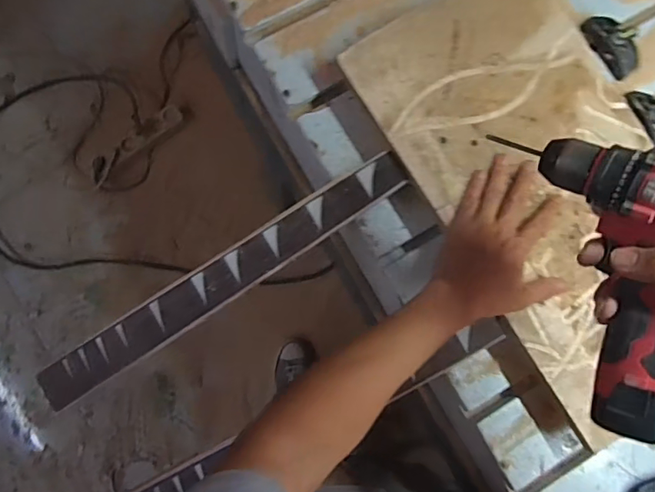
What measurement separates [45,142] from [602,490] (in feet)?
4.682

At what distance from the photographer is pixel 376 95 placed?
573 millimetres

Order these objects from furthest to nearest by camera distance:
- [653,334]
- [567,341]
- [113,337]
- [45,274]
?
[45,274] → [113,337] → [567,341] → [653,334]

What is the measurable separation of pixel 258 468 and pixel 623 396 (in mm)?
265

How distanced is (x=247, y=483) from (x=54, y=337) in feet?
3.773

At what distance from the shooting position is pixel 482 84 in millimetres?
585

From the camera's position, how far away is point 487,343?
1.885 feet

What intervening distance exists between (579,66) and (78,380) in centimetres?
69.5

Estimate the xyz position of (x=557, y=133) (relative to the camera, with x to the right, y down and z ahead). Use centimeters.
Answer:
(25.9, -12.7, 58.4)

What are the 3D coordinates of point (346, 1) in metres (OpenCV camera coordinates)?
(0.023, -0.297, 0.636)

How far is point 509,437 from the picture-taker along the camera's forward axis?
59.4cm

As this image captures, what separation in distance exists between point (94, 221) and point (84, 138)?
0.223m

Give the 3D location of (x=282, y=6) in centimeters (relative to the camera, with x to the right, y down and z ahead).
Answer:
(-5.3, -28.5, 62.5)

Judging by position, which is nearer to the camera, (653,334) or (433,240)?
(653,334)

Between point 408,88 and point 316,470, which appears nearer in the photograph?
point 316,470

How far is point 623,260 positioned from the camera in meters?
0.356

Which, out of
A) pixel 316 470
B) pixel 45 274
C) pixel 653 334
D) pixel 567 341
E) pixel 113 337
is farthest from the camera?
pixel 45 274

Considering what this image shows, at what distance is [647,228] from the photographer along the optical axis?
35.6 centimetres

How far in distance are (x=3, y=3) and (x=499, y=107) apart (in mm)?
1433

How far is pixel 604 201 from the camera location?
371 mm

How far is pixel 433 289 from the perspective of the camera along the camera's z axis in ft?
1.634

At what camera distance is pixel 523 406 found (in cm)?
59.8

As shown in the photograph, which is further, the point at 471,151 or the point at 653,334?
the point at 471,151
